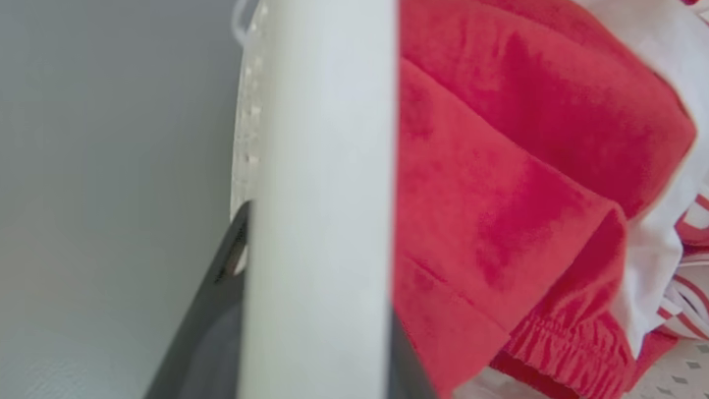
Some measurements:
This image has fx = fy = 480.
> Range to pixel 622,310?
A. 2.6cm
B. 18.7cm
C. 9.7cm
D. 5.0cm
B. 18.7cm
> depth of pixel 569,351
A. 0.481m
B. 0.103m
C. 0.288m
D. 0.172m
D. 0.172m
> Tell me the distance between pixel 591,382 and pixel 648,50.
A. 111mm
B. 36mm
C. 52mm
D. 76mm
A. 111mm
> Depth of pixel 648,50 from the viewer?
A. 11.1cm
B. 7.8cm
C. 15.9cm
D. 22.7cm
C. 15.9cm
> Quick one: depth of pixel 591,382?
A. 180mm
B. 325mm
A. 180mm
